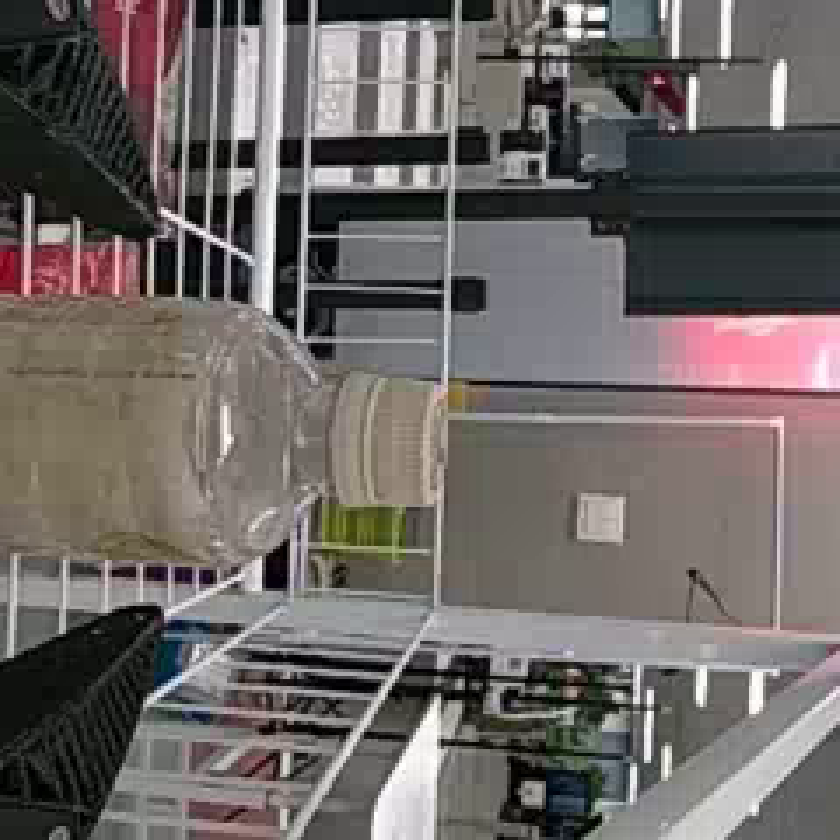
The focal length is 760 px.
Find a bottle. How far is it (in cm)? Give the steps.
Position in the image: (89, 428)
Edges: (142, 560), (150, 301)
Size in pixels = √((150 − 142)² + (560 − 301)²) = 259 px
Actual size ≈ 5.7 cm
Distance from the camera = focal length × actual size ÷ size in pixels = 760 × 5.7 ÷ 259 = 16.7 cm
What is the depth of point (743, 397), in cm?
195.5
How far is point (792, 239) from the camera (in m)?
1.298
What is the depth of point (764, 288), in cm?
132.9
